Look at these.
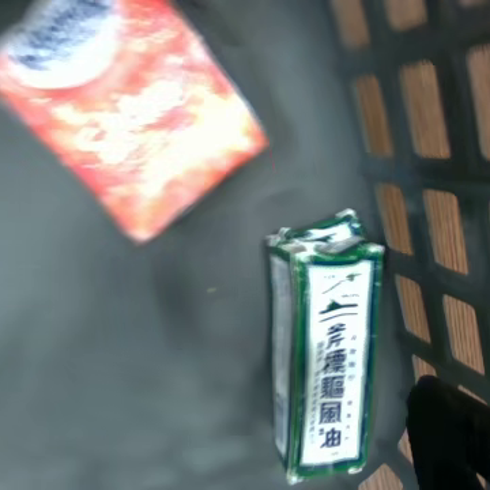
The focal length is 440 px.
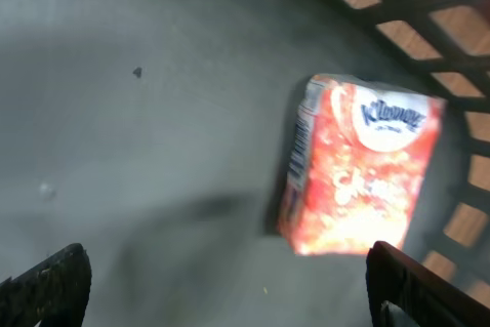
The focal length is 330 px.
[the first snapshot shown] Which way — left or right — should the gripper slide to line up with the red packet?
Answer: left
